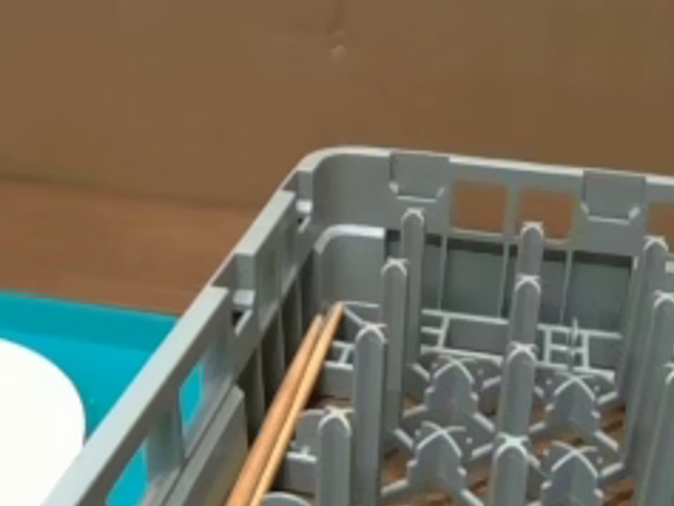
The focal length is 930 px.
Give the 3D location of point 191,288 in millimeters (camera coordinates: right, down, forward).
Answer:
(-84, 21, 538)

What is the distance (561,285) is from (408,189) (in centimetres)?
9.1

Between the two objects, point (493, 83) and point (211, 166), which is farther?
point (211, 166)

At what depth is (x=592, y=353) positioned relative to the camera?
45.0 cm

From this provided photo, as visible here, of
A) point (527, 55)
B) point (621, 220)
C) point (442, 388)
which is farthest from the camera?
point (527, 55)

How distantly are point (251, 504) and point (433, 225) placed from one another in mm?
187

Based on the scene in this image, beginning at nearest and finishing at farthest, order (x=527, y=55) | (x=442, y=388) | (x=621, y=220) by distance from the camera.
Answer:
(x=442, y=388)
(x=621, y=220)
(x=527, y=55)

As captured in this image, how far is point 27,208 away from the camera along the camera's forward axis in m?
0.639

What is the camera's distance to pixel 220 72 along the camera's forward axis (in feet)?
2.033

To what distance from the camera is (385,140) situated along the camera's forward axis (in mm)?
612

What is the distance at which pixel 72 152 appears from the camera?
0.672 metres

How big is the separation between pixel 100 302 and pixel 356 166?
172 mm

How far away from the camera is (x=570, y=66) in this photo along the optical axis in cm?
56.5

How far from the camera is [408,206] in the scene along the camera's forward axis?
1.519 feet

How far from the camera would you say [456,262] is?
468 millimetres

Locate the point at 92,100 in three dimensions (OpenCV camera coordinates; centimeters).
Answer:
(-17.2, -10.7, 65.0)

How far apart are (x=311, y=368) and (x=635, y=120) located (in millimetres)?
282

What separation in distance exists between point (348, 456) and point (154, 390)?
0.246ft

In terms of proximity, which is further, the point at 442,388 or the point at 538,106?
the point at 538,106

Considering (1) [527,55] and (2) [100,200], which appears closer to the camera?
(1) [527,55]

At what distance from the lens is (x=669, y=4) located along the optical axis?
1.762 ft

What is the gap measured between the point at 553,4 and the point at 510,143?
91 mm

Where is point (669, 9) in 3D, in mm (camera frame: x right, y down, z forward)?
(195, -142, 538)
